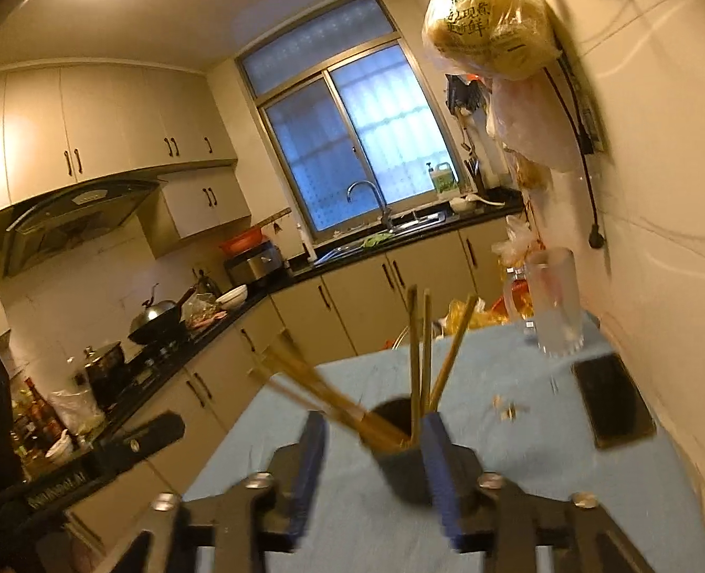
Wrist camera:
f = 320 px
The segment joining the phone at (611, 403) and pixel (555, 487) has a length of one hundred thirty millimetres.
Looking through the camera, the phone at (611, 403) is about two hundred sixty-six millimetres away.
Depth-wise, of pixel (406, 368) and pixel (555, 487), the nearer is pixel (555, 487).
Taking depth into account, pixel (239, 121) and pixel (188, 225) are nine hundred forty-two millimetres apart.
